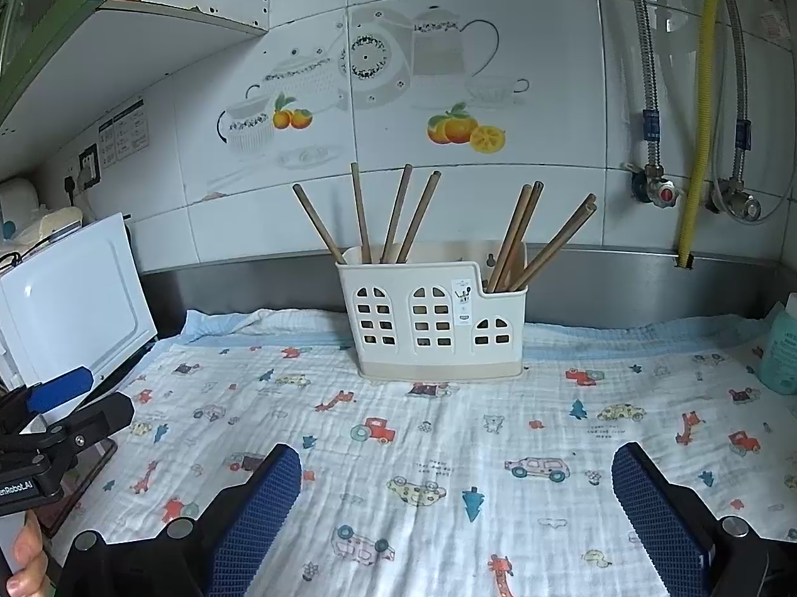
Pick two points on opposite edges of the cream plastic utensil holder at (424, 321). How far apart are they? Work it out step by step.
Physical size ≈ 18.8 cm
Edges: (348, 317), (524, 308)
Size in pixels = √((524 - 348)² + (317 - 308)²) = 176 px
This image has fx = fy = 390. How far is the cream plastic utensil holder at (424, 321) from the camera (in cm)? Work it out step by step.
Depth = focal length × physical size / size in pixels = 390 × 18.8 / 176 = 41.7 cm
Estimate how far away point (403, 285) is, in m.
0.379
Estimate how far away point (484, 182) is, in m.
0.476
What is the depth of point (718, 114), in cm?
35.0
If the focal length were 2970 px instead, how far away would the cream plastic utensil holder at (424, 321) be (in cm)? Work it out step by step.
Depth = focal length × physical size / size in pixels = 2970 × 18.8 / 176 = 317.2 cm
